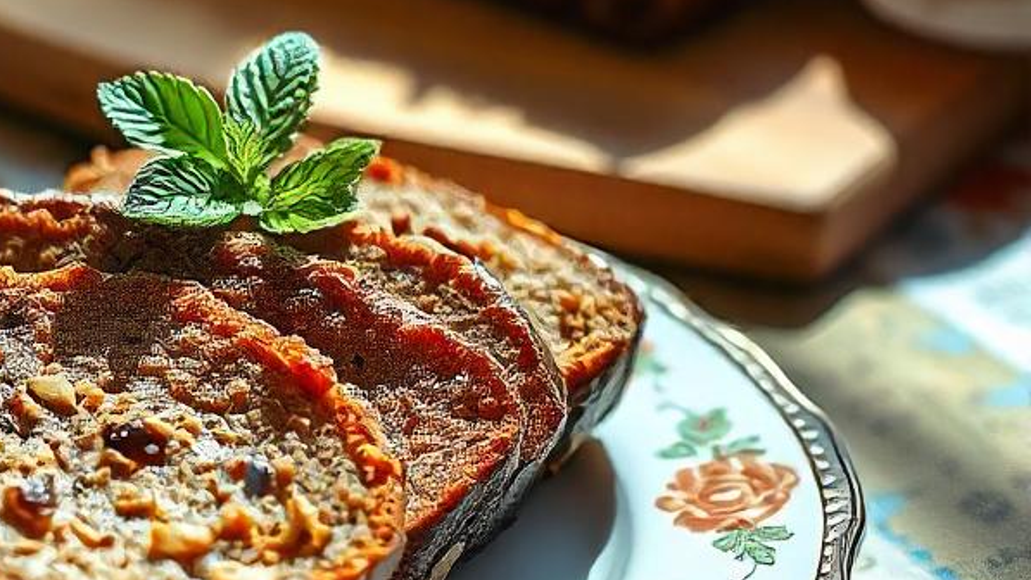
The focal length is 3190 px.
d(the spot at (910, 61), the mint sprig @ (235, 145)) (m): 0.23
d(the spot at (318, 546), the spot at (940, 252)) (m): 0.25
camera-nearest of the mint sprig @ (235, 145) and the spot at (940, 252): mint sprig @ (235, 145)
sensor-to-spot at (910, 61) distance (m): 0.78
